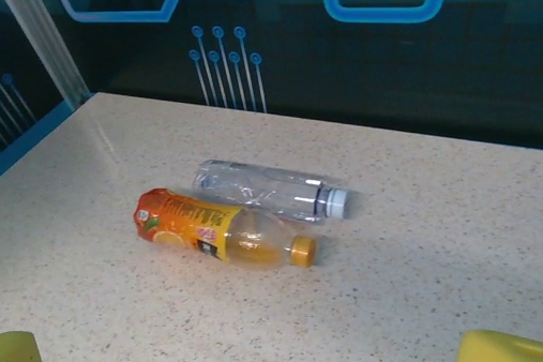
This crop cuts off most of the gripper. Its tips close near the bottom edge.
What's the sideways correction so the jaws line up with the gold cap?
right by 5.9 centimeters
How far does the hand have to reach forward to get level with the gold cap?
about 27.5 centimeters
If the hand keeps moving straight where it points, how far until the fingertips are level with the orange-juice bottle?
about 29.3 centimeters
